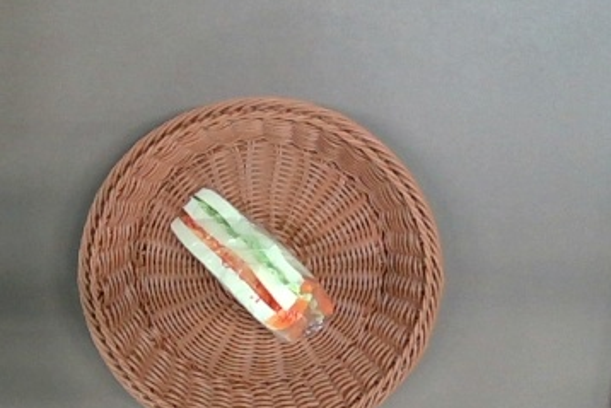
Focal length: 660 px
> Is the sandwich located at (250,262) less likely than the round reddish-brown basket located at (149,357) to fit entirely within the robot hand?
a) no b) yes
a
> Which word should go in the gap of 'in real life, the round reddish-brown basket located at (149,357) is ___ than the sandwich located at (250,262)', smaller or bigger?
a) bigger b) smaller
a
